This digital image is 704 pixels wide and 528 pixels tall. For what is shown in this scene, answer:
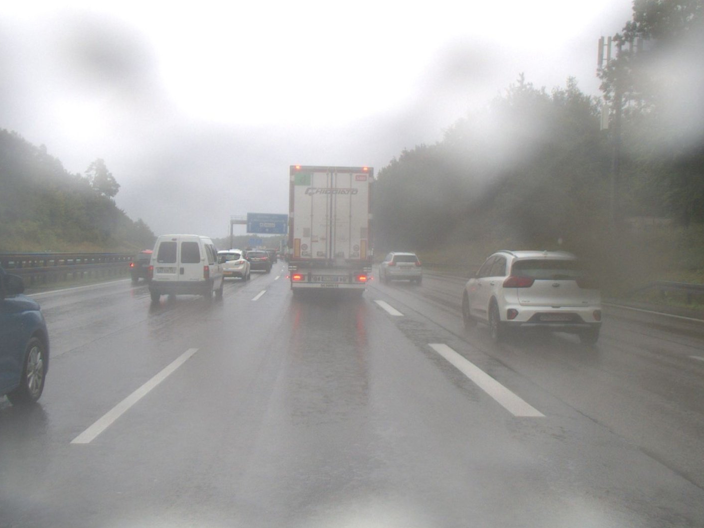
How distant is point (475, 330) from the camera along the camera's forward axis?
498 inches

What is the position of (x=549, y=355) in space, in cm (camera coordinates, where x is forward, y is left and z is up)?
(1259, -305, -135)

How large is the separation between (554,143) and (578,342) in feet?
208

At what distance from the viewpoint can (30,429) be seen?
755 centimetres

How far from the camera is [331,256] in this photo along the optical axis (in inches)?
981

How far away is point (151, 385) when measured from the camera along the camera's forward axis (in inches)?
356

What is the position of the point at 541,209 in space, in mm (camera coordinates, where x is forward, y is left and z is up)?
(64392, -15059, 4157)

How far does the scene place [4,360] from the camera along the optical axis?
6.84 m

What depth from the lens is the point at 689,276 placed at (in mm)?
31225

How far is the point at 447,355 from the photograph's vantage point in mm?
11988

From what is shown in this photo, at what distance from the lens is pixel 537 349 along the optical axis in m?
12.6

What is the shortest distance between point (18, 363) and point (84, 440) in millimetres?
1254

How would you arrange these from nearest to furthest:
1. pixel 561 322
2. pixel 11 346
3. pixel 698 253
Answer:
pixel 11 346
pixel 561 322
pixel 698 253

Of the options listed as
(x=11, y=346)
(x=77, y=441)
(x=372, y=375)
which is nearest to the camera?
(x=77, y=441)

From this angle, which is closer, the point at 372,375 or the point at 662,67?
the point at 372,375

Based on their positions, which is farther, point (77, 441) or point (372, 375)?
point (372, 375)

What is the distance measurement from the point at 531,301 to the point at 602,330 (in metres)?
1.15

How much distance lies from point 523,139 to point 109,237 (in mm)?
55647

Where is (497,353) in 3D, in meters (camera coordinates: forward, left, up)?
(12.64, -2.26, -1.33)

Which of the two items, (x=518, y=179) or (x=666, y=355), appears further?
(x=518, y=179)

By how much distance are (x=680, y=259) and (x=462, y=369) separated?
26300mm

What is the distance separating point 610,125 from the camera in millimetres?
70624

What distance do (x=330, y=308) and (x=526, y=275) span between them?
12696 mm
